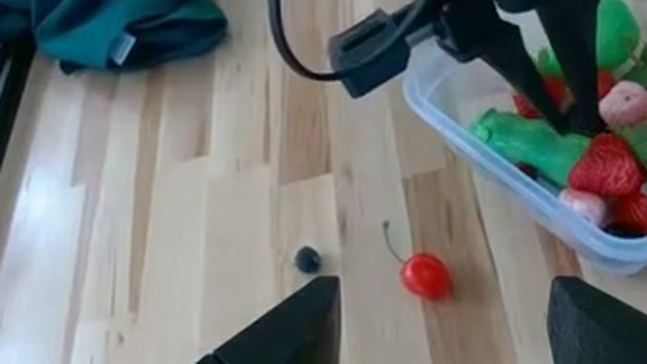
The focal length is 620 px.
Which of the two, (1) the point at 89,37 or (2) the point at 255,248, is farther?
(1) the point at 89,37

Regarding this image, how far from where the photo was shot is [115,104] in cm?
51.8

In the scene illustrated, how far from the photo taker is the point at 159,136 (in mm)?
481

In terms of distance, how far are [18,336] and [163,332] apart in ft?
0.35

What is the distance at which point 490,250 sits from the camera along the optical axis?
33.7 cm

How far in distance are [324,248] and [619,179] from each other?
0.572 feet

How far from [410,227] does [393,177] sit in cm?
3.9

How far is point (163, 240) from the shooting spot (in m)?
0.42

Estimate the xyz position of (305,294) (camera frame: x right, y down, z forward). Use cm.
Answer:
(-0.3, 1.7, 9.6)

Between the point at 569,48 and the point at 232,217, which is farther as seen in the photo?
the point at 232,217

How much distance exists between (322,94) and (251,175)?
0.08m

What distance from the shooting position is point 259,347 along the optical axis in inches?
3.03

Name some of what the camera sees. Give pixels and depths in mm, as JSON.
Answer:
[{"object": "red cherry", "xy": [425, 276], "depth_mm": 327}]

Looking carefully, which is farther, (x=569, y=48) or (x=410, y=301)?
(x=410, y=301)

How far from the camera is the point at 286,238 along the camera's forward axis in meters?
0.39

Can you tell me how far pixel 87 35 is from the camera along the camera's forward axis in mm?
524

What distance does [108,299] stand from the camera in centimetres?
41.3

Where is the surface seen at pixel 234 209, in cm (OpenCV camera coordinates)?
(-5.7, 1.9, 41.8)
